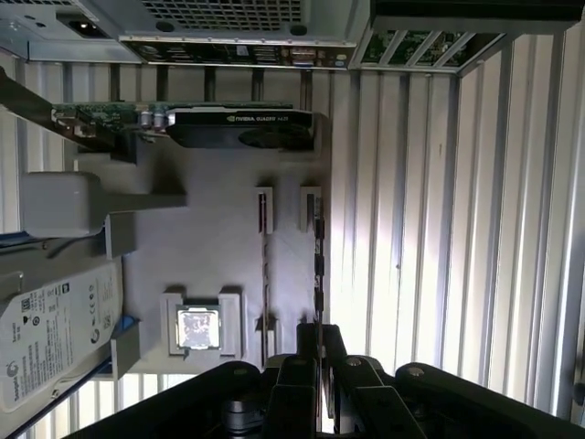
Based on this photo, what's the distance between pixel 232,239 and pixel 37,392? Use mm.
155 mm
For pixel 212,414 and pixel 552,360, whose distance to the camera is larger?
pixel 552,360
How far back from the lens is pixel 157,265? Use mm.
294 mm
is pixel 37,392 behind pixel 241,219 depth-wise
no
